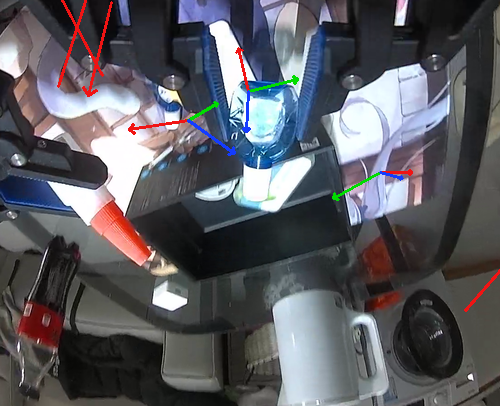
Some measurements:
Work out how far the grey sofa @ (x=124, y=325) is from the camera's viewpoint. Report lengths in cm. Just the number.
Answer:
88.0
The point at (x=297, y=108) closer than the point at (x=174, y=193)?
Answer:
yep
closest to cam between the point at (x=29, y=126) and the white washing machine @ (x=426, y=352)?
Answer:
point at (x=29, y=126)
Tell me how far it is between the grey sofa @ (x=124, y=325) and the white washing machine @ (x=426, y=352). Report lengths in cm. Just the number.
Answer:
131.1
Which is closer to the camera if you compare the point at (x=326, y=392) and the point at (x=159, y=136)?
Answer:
point at (x=159, y=136)
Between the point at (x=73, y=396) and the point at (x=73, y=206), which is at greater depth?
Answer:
point at (x=73, y=396)
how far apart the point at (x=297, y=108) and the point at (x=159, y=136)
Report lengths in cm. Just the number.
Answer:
16.8
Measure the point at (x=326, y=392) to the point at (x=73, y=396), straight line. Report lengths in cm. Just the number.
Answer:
119.3
